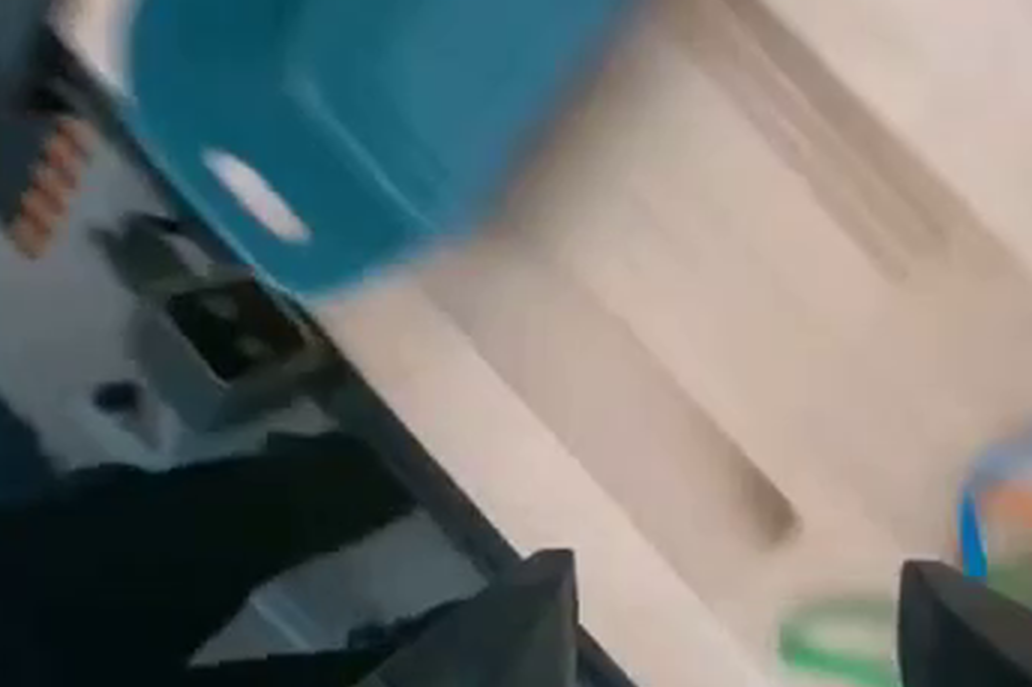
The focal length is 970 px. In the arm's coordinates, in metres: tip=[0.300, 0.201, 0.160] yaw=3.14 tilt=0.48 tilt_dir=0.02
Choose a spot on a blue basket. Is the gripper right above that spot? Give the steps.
Blue basket: at (382, 16)
Spot straight below the gripper: (995, 293)
Error right in the picture: about -0.187 m
Error up in the picture: about 0.067 m
Picture right, in the arm's axes = (cos(yaw), sin(yaw)) = (cos(3.14), sin(3.14)) = (-1.000, 0.002)
Picture up, in the arm's axes = (-sin(yaw), cos(yaw)) = (-0.002, -1.000)
Move = error right * picture right + error up * picture up = -0.187 * (-1.000, 0.002) + 0.067 * (-0.002, -1.000) = (0.187, -0.067) m
New position = tip + move = (0.300, 0.201) + (0.187, -0.067) = (0.487, 0.134) m
Length of the move = sqrt(0.187^2 + (-0.067)^2) = 0.199 m
Lined up (within 0.02 m)? 0.199 >= 0.02, so no
